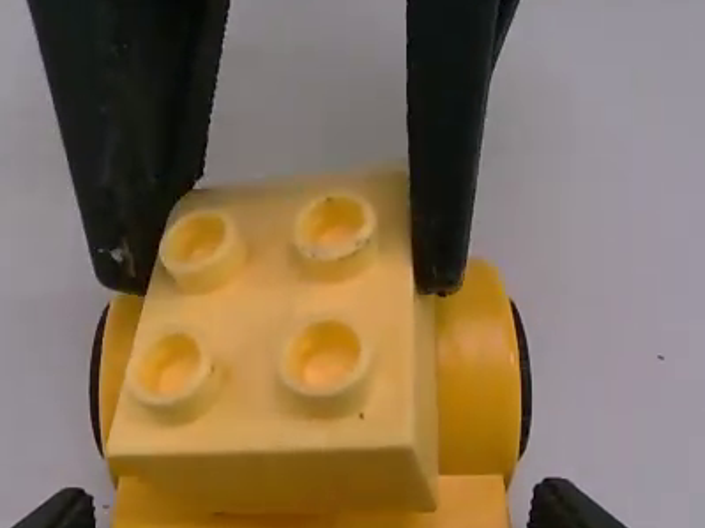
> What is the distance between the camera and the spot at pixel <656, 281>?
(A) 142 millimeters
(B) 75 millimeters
(A)
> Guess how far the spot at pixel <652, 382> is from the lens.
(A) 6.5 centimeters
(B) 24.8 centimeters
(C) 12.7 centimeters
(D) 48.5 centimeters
(C)
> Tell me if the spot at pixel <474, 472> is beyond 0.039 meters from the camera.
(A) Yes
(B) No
(A)
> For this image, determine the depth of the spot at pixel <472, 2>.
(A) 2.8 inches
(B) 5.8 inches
(A)
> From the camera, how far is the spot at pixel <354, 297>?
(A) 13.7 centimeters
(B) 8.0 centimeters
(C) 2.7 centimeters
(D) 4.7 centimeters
(B)
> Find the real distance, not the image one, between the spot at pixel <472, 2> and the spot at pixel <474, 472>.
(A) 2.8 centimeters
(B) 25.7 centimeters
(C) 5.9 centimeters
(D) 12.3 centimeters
(C)
